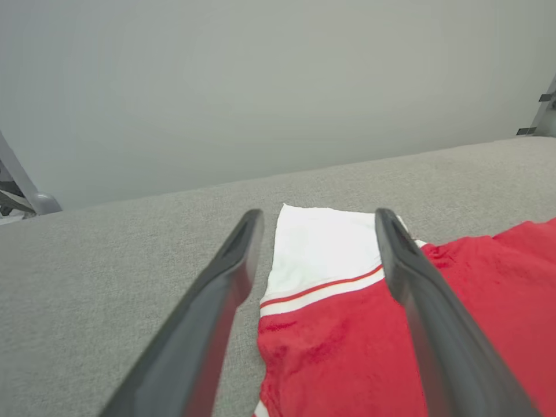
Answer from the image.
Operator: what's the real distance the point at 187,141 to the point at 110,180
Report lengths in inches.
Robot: 7.2
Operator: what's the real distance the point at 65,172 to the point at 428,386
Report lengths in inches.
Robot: 27.6
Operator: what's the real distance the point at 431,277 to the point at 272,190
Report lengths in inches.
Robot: 12.3
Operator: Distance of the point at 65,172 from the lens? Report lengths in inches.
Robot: 23.2
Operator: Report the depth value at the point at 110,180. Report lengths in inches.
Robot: 24.1
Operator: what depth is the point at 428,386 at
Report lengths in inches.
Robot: 2.4
